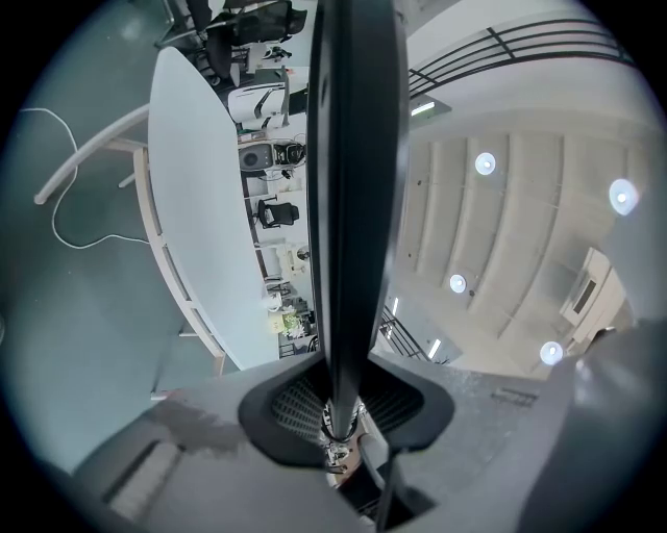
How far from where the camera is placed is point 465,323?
455.2cm

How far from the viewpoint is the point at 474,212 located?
392.4 cm

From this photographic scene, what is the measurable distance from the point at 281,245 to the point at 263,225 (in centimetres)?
59.9

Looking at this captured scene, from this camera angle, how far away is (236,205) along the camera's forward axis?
0.569 metres

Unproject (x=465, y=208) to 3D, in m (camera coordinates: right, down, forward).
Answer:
(4.217, -2.016, 4.176)

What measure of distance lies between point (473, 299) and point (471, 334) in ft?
4.127

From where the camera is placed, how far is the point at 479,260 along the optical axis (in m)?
4.053

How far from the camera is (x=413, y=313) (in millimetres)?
6427

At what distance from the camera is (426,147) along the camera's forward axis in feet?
15.186

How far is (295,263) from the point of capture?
3.885 m

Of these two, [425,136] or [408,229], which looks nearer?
[425,136]

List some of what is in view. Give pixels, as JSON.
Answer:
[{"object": "keyboard", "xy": [354, 209]}]

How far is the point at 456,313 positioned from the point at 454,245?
8.313 ft

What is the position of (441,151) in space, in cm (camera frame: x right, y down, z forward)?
(369.6, -422.6, 422.4)

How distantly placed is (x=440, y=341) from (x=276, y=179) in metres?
7.379

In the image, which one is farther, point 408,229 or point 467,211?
point 408,229

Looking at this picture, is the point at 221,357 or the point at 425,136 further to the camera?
the point at 425,136

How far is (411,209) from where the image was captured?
6201 millimetres
